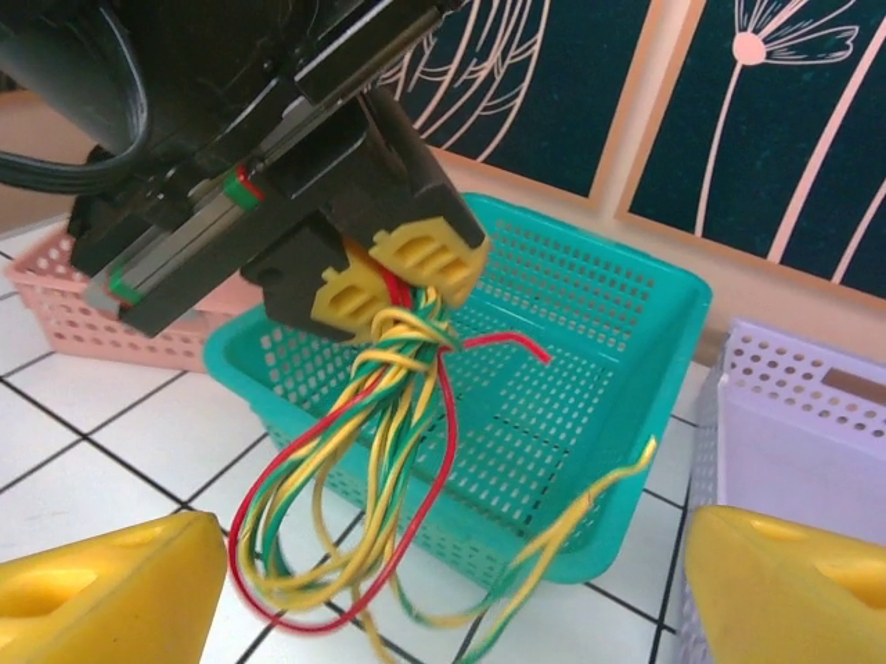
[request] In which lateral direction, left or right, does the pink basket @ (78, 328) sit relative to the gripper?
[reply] Left.
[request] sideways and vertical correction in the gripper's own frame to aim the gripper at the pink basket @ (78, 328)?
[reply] Left by 28.9 cm, down by 11.0 cm.
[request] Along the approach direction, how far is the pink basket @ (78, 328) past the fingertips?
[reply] About 31.4 cm.
